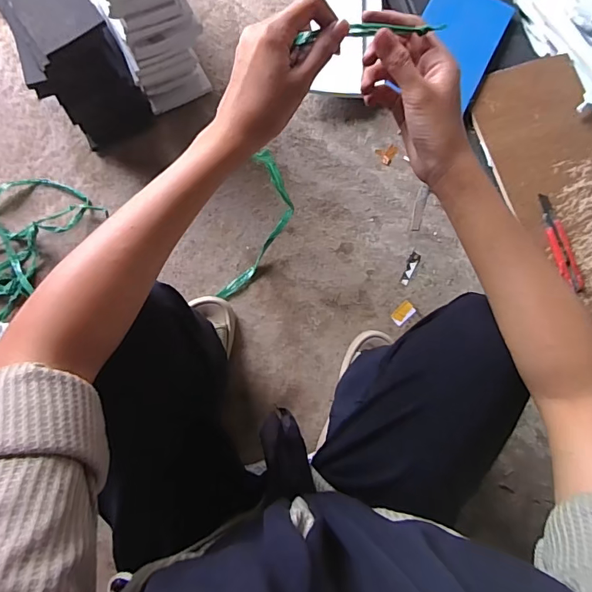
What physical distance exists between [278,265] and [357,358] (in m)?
0.22

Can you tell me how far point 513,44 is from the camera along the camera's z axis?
0.82 metres

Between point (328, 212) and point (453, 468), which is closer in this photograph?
point (453, 468)

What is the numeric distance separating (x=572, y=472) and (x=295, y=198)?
0.62 meters

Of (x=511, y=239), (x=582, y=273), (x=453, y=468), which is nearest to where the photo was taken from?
(x=511, y=239)

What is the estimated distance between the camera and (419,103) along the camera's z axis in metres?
0.32

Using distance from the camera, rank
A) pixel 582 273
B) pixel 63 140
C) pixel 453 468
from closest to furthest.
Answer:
pixel 453 468 → pixel 582 273 → pixel 63 140

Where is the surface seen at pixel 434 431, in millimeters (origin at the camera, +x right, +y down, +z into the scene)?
(128, 125, 391)

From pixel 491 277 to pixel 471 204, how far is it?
0.201 feet

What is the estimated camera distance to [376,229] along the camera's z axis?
0.81m

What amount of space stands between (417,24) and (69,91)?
2.057 ft

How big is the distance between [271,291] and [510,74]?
1.952 feet

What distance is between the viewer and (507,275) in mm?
331

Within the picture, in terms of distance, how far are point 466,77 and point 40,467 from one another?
0.85m

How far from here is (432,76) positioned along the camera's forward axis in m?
0.32

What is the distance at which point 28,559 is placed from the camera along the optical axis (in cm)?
19.2

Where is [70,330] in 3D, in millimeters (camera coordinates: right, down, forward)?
(-143, 22, 271)

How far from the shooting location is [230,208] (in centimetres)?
79.8

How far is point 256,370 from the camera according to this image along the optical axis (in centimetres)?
74.5

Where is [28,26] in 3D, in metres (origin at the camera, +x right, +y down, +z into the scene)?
(-0.392, -0.394, 0.622)

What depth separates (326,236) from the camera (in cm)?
80.3

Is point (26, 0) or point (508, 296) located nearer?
point (508, 296)
